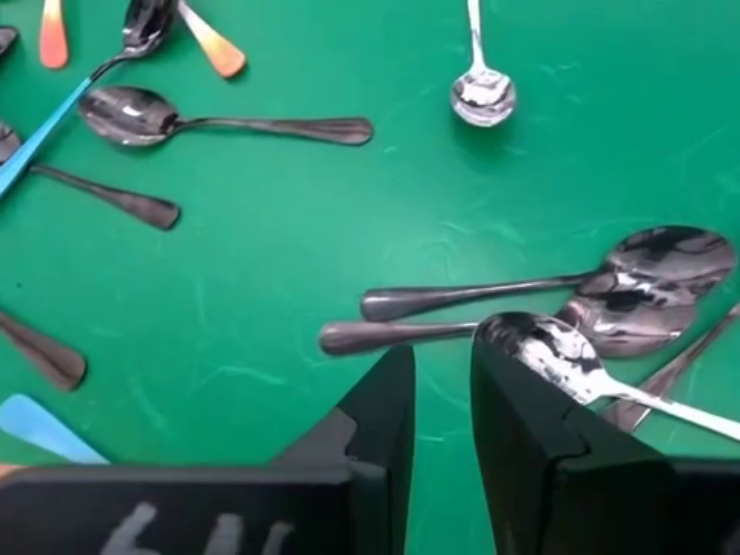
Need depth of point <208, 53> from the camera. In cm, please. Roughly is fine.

I'd estimate 32 centimetres.

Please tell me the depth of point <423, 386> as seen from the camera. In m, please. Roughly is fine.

0.24 metres from the camera.

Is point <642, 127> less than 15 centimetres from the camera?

no

